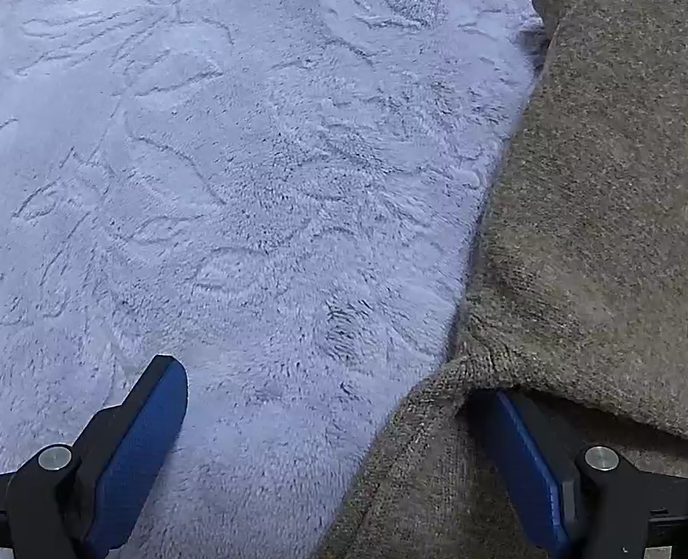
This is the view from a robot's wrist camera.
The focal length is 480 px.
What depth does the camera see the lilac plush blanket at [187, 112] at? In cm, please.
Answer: 13.0 centimeters or so.
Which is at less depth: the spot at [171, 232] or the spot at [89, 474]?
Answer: Going with the spot at [89, 474].
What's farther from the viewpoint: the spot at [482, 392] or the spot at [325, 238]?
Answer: It would be the spot at [325, 238].
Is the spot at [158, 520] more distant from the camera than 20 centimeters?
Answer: no
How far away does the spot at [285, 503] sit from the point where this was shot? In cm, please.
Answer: It's about 10.2 centimeters away.
